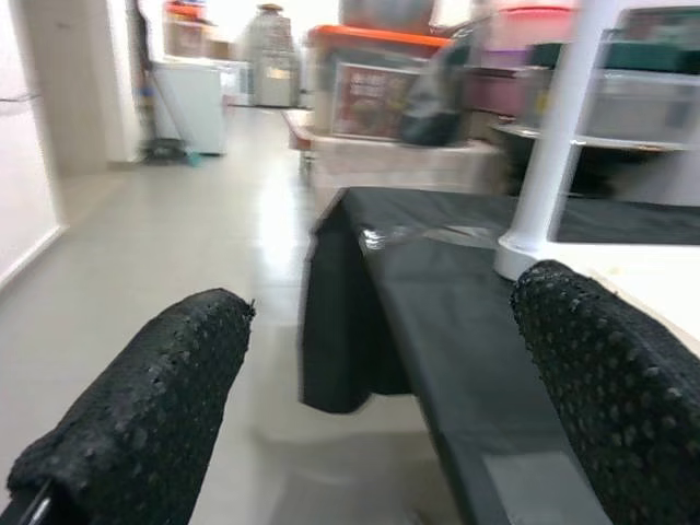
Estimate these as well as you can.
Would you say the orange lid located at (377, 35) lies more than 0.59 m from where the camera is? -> Yes
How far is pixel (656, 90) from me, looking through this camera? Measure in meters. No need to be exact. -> ~0.90 m
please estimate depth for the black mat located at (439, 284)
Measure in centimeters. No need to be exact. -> ~44 cm
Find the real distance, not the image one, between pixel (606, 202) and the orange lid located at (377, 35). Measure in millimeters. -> ~669 mm
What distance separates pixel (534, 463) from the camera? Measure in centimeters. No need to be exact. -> ~25 cm
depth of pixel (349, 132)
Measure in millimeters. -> ~1173 mm
